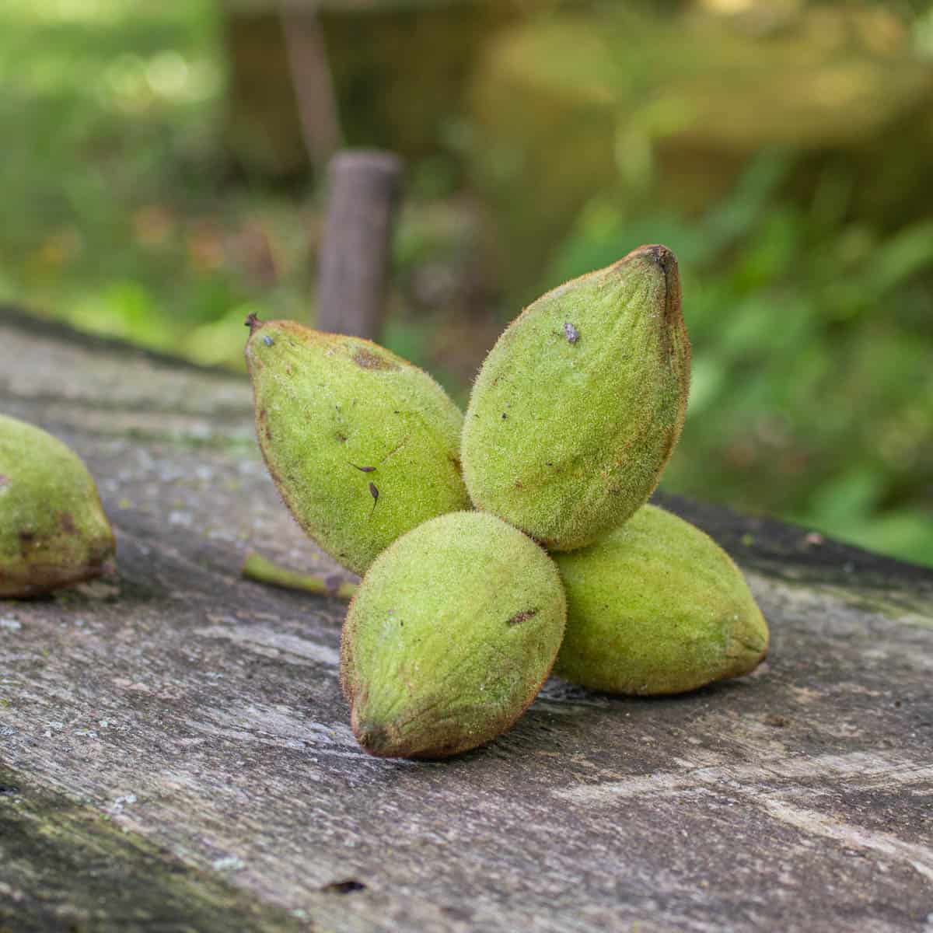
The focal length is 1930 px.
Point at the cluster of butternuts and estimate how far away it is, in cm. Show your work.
Location: (504, 514)
Endpoints: (246, 350), (754, 667)
Apparent size = sqrt((754 - 246)^2 + (667 - 350)^2) = 599 px
Actual size ≈ 11.7 cm
Depth = focal length * actual size / apparent size = 1930 * 11.7 / 599 = 37.7 cm
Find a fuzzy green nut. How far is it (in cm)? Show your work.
Location: (580, 403)
Endpoints: (518, 526), (662, 246)
Apparent size = sqrt((662 - 518)^2 + (526 - 246)^2) = 315 px
Actual size ≈ 6.1 cm
Depth = focal length * actual size / apparent size = 1930 * 6.1 / 315 = 37.4 cm
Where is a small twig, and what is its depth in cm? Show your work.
Location: (294, 578)
Endpoints: (242, 565), (353, 593)
Apparent size = sqrt((353 - 242)^2 + (593 - 565)^2) = 114 px
Actual size ≈ 2.6 cm
Depth = focal length * actual size / apparent size = 1930 * 2.6 / 114 = 44.0 cm
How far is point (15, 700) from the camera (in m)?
0.38
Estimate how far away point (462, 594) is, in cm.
36.2
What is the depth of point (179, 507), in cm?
49.5
